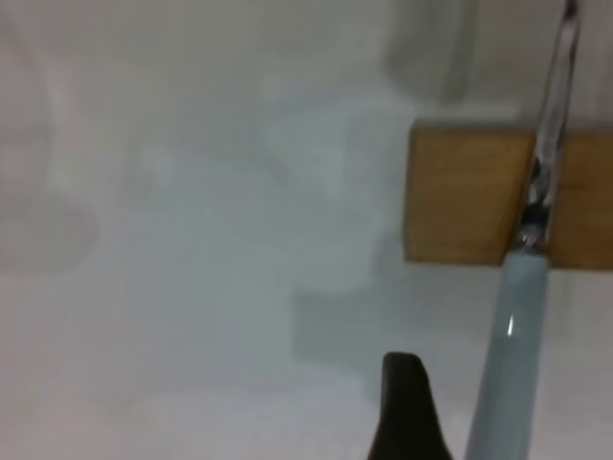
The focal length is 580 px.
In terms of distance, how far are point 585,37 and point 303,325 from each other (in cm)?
11.6

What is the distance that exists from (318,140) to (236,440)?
107 mm

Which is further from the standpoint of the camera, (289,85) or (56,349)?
(56,349)

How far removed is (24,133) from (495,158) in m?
0.145

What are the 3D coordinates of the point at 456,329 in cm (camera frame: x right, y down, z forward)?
(4.9, 3.0, 18.5)

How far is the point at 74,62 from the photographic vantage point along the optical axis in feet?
0.600

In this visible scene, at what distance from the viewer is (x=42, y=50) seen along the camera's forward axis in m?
0.184

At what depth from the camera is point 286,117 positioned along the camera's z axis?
177mm

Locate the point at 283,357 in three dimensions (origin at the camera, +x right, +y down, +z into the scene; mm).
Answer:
(-6, 41, 193)

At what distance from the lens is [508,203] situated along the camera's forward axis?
0.479ft

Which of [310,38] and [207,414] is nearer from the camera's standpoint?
[310,38]

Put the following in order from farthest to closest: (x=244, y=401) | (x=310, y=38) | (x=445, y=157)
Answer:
1. (x=244, y=401)
2. (x=310, y=38)
3. (x=445, y=157)

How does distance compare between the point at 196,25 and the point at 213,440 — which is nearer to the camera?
the point at 196,25

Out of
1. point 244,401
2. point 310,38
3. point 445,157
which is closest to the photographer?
point 445,157

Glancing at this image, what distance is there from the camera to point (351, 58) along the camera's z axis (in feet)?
0.560

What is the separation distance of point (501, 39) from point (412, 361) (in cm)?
9.8

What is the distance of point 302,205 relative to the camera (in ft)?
0.596

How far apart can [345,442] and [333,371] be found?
0.086ft

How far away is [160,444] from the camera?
207 mm

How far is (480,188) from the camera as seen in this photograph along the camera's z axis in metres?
0.147

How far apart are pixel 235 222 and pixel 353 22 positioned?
70 millimetres

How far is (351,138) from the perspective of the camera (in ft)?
0.576

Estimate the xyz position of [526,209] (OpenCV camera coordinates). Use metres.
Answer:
(0.054, -0.006, 0.142)
